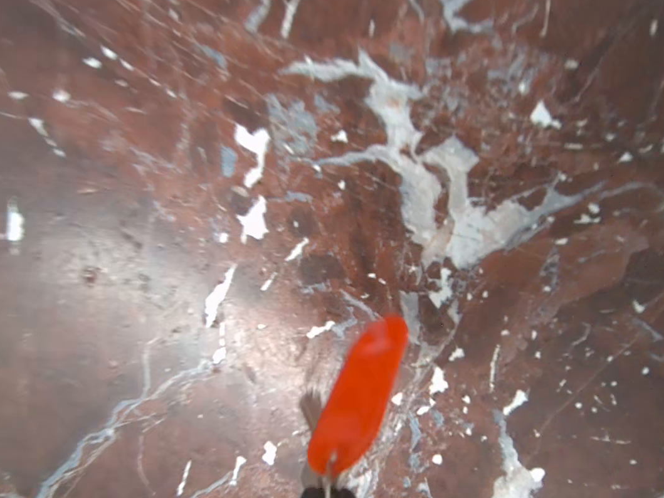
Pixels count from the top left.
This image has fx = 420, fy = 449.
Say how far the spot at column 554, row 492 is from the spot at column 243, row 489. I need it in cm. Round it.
Around 12 centimeters.

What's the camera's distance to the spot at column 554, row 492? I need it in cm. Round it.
That's 16 centimeters.

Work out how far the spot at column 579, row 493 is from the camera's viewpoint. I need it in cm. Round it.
Its depth is about 16 centimeters.

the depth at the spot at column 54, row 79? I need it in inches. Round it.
About 5 inches.

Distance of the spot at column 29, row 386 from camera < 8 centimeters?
No.

